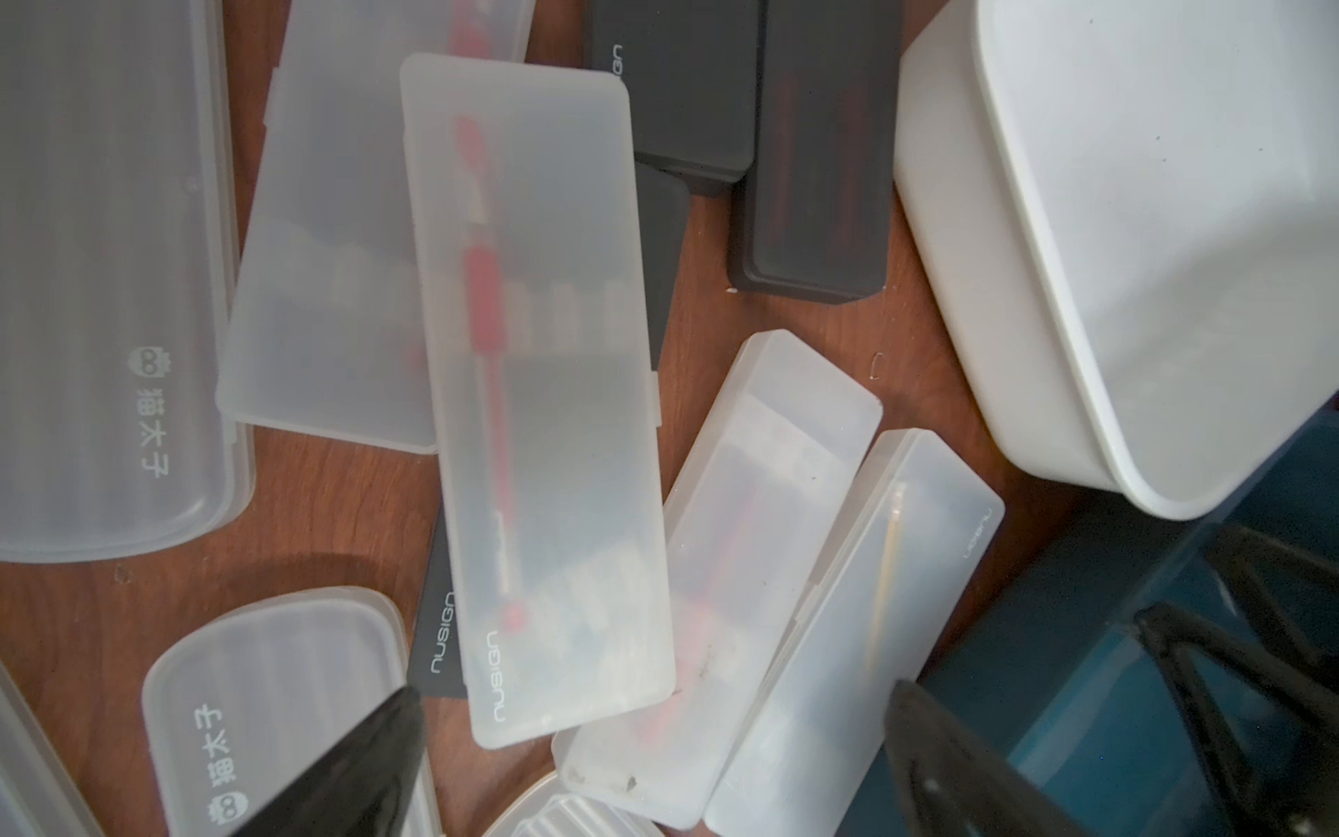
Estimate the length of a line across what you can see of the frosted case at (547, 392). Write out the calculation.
True size ~ 7.0 cm
Endpoints: (434, 403), (651, 383)
Size in the image = sqrt((651 - 434)**2 + (403 - 383)**2) = 218 px
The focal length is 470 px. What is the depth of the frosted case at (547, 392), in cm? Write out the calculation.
Distance from the camera = focal length * true size / size in the image = 470 * 7.0 / 218 = 15.1 cm
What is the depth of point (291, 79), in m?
0.152
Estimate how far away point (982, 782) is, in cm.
6.7
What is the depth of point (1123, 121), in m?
0.278
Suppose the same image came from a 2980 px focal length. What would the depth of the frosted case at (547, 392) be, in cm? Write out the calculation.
Distance from the camera = focal length * true size / size in the image = 2980 * 7.0 / 218 = 95.7 cm
